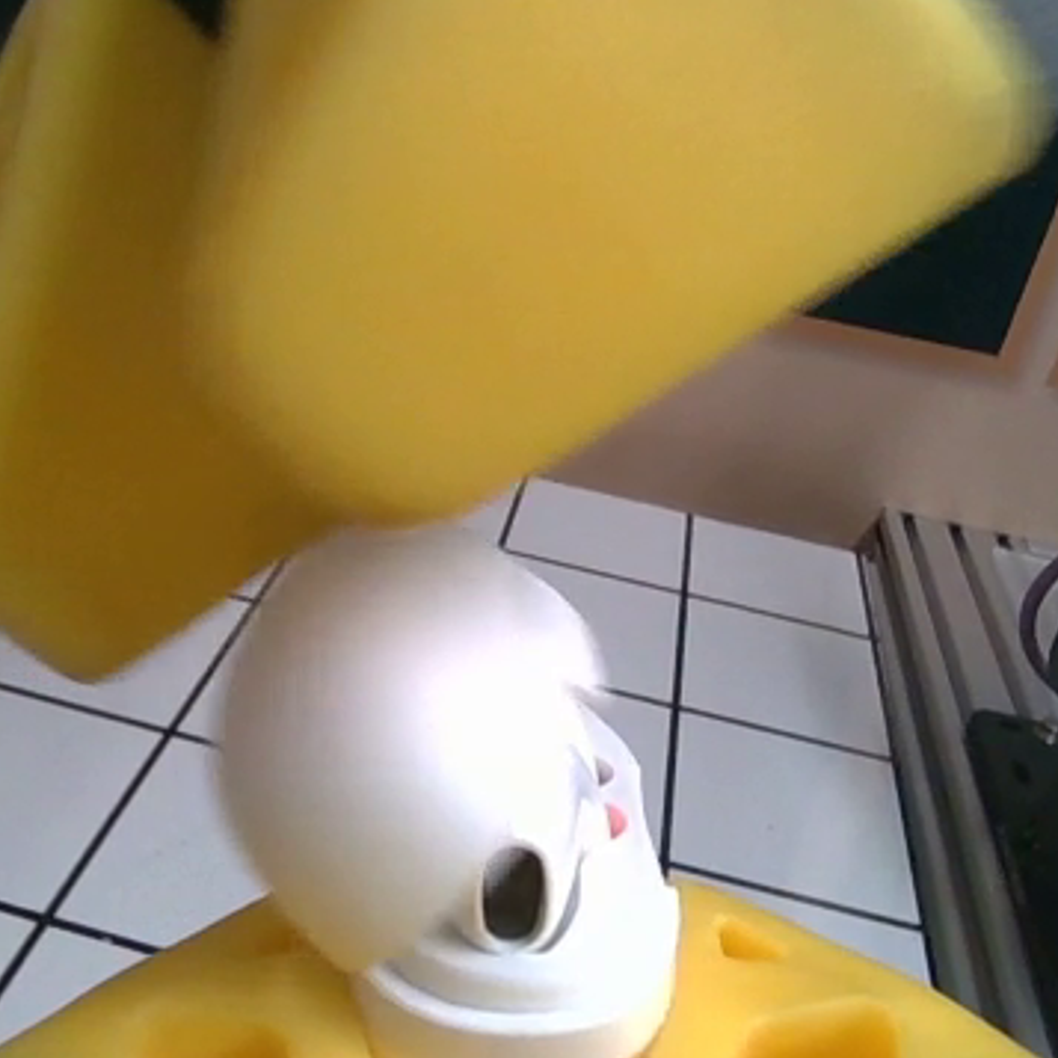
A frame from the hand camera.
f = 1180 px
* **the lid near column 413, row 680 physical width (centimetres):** 2.5
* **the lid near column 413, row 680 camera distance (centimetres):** 6.4
